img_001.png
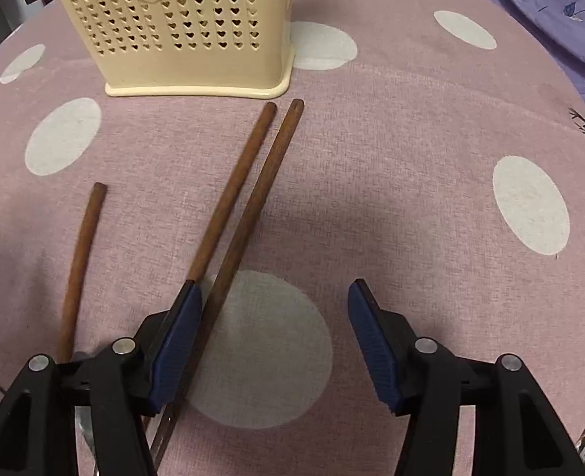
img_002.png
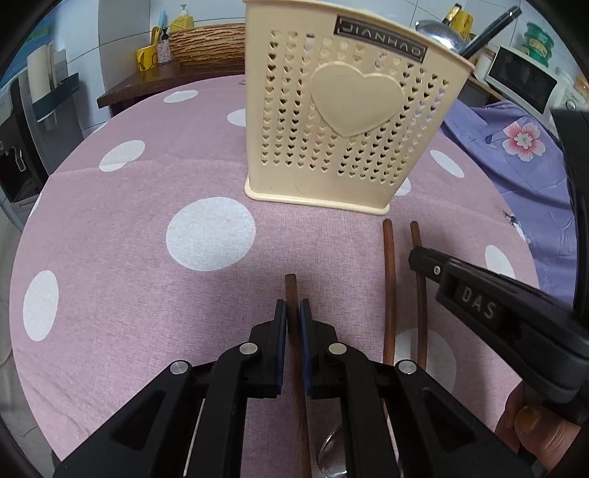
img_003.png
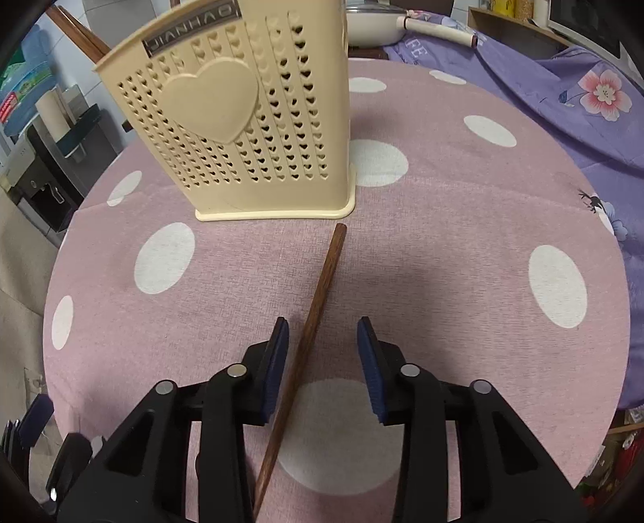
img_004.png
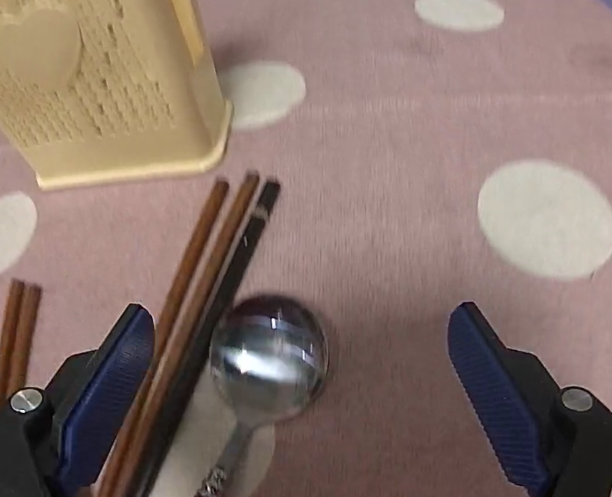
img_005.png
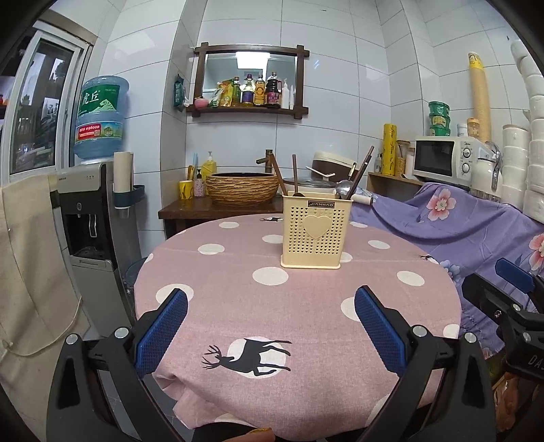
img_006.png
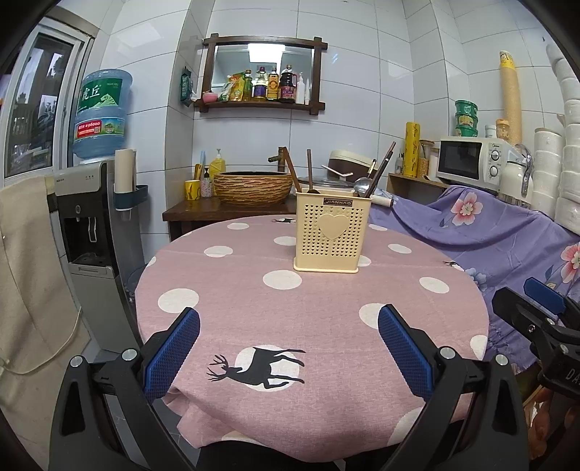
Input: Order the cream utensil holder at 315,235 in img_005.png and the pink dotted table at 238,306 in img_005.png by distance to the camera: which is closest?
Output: The pink dotted table.
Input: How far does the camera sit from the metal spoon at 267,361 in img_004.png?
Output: Around 15.5 cm.
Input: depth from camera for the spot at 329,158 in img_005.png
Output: Around 112.2 cm.
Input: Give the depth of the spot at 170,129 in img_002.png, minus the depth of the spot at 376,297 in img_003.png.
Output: 10.2 cm.
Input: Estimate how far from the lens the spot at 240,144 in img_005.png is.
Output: Around 125.1 cm.
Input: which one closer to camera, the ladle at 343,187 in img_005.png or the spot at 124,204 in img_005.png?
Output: The ladle at 343,187 in img_005.png.
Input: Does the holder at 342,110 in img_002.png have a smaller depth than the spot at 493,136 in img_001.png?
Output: Yes.
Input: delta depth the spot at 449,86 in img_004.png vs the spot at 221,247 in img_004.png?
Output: Around 4.5 cm.
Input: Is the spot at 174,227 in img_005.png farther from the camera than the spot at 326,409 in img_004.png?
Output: Yes.
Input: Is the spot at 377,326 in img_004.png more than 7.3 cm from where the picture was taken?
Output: Yes.
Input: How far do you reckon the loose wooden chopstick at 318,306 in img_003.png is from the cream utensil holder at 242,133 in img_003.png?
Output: Around 10.4 cm.
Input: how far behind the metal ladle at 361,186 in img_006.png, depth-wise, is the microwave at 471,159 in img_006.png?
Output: Around 32.4 cm.
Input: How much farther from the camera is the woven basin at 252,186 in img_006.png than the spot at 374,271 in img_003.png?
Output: 74.4 cm.
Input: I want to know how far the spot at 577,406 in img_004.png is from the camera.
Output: Around 7.1 cm.
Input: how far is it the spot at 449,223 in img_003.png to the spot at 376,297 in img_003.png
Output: Around 7.7 cm.
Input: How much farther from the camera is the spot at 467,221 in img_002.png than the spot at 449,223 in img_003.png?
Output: 6.1 cm.
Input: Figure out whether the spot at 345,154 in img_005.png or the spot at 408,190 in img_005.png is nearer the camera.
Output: The spot at 408,190 in img_005.png.
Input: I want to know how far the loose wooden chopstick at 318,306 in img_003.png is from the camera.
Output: Around 13.8 cm.
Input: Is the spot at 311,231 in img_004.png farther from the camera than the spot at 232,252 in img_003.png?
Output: Yes.
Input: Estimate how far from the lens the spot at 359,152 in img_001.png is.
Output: Around 15.9 cm.
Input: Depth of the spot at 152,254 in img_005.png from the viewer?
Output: Around 46.2 cm.
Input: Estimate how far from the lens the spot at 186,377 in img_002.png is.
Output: Around 6.1 cm.
